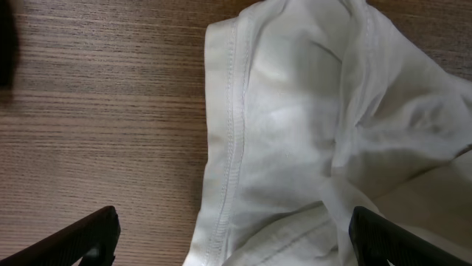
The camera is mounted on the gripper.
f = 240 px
From the jaws, how far left or right is the white garment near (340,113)? Answer: right 5.6 centimeters
What's the approach-axis offset to the white garment from the fingertips? Answer: 4.9 centimeters
